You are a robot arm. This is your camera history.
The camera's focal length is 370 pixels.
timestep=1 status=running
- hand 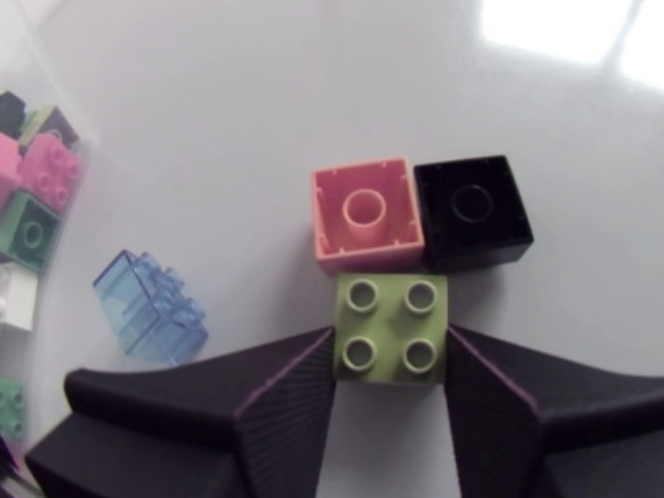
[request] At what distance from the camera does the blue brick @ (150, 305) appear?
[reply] around 106mm
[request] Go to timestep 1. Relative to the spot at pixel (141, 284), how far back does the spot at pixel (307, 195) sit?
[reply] around 33mm
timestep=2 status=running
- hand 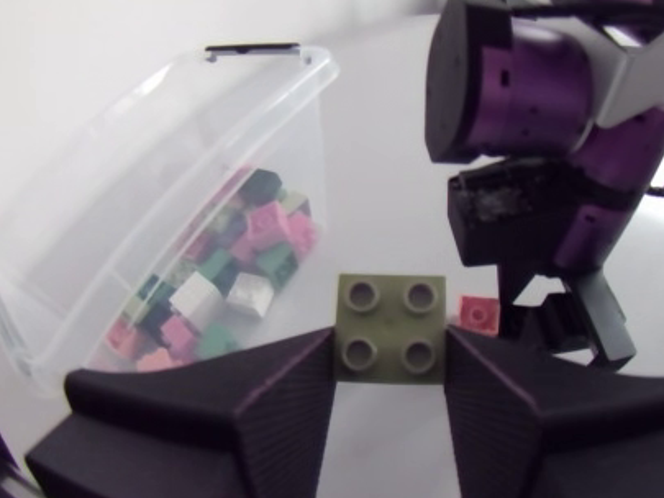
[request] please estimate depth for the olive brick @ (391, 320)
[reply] around 100mm
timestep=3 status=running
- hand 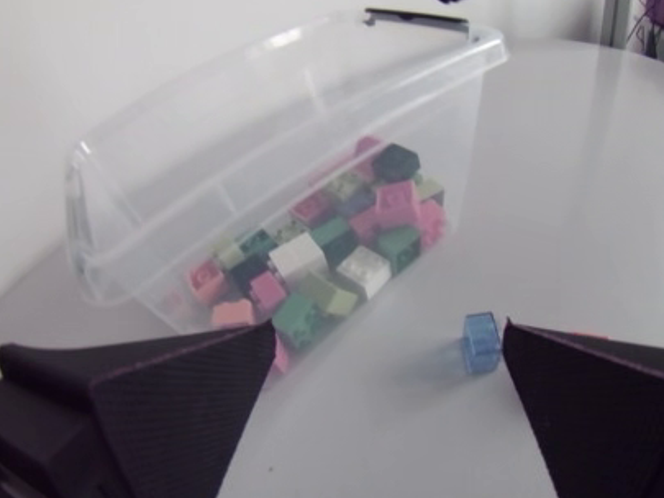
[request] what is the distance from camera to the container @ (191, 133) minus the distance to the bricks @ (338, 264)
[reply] around 44mm
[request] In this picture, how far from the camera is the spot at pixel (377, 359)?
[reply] around 262mm
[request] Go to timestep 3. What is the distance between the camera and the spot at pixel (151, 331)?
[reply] around 325mm
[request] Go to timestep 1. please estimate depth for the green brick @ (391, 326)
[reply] around 101mm
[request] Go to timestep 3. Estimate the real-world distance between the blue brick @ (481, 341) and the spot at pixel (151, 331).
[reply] around 291mm
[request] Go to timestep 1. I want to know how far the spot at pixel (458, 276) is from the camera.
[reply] around 121mm
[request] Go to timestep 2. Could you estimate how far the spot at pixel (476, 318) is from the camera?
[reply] around 268mm
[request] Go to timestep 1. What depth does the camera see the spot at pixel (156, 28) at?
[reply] around 222mm
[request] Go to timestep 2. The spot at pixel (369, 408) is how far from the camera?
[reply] around 259mm
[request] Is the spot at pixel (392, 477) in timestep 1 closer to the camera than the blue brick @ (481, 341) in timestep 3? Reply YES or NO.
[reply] YES
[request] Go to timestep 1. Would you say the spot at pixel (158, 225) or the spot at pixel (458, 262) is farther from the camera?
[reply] the spot at pixel (158, 225)
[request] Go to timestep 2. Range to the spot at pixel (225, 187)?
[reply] around 203mm
